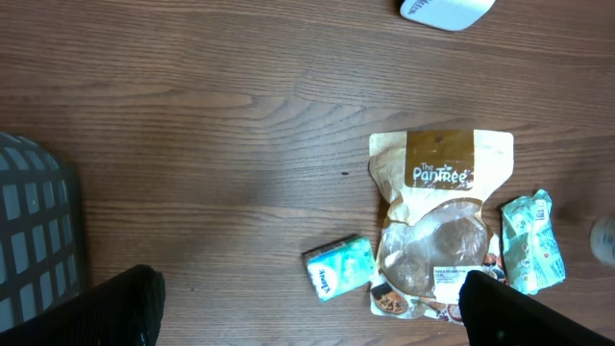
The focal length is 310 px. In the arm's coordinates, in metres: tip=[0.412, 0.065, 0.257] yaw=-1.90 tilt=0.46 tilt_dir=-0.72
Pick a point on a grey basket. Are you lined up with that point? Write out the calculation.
Grey basket: at (41, 239)
Going straight down, the gripper lands at: (265, 195)
Gap right in the picture ~ -0.174 m
Gap up in the picture ~ -0.022 m
Picture right, in the arm's axes = (cos(yaw), sin(yaw)) = (cos(-1.90), sin(-1.90)) = (-0.323, -0.946)
Picture up, in the arm's axes = (-sin(yaw), cos(yaw)) = (0.946, -0.323)
Move = gap right * picture right + gap up * picture up = -0.174 * (-0.323, -0.946) + (-0.022) * (0.946, -0.323) = (0.035, 0.172) m
New position = tip + move = (0.412, 0.065) + (0.035, 0.172) = (0.447, 0.237) m
Distance to move = sqrt(0.035**2 + 0.172**2) = 0.176 m
Lined up (within 0.02 m)? 0.176 >= 0.02, so no
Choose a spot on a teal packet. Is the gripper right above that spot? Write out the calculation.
Teal packet: at (532, 256)
Going straight down, the gripper lands at: (265, 195)
Gap right in the picture ~ 0.333 m
Gap up in the picture ~ -0.078 m
Picture right, in the arm's axes = (cos(yaw), sin(yaw)) = (cos(-1.90), sin(-1.90)) = (-0.323, -0.946)
Picture up, in the arm's axes = (-sin(yaw), cos(yaw)) = (0.946, -0.323)
Move = gap right * picture right + gap up * picture up = 0.333 * (-0.323, -0.946) + (-0.078) * (0.946, -0.323) = (-0.181, -0.290) m
New position = tip + move = (0.412, 0.065) + (-0.181, -0.290) = (0.231, -0.225) m
Distance to move = sqrt((-0.181)**2 + (-0.290)**2) = 0.342 m
Lined up (within 0.02 m)? 0.342 >= 0.02, so no
